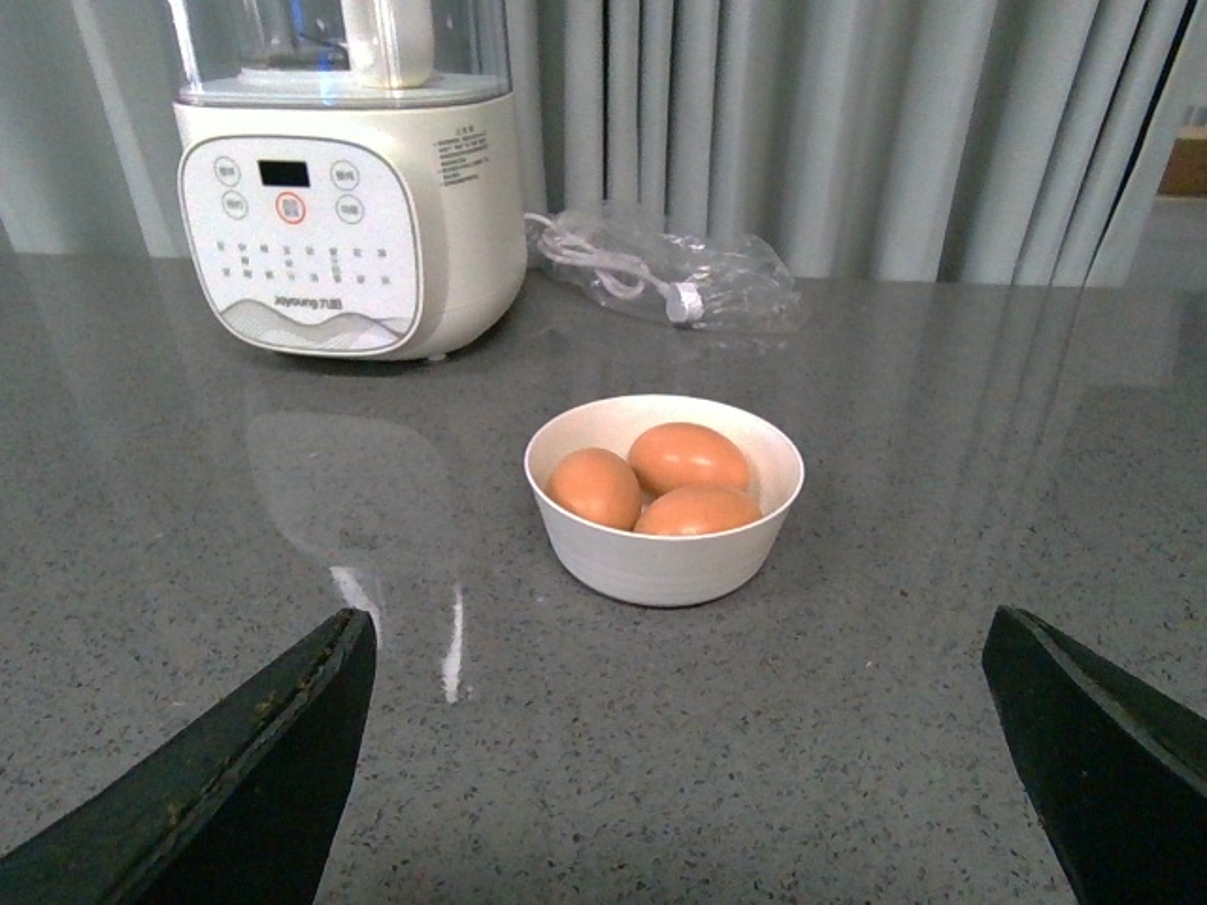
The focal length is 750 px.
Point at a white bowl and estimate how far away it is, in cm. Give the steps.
Position in the image: (630, 566)
Endpoints: (536, 500), (793, 500)
Size in the image = 793 − 536 = 257 px
Physical size ≈ 10.8 cm
Distance = focal length × physical size ÷ size in the image = 750 × 10.8 ÷ 257 = 31.5 cm
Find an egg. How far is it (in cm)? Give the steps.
Position in the image: (593, 481)
Endpoints: (556, 464), (640, 506)
Size in the image = √((640 − 556)² + (506 − 464)²) = 94 px
Physical size ≈ 4.2 cm
Distance = focal length × physical size ÷ size in the image = 750 × 4.2 ÷ 94 = 33.5 cm
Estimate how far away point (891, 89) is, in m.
0.648
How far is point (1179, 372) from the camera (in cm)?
52.8
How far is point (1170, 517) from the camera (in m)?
0.372
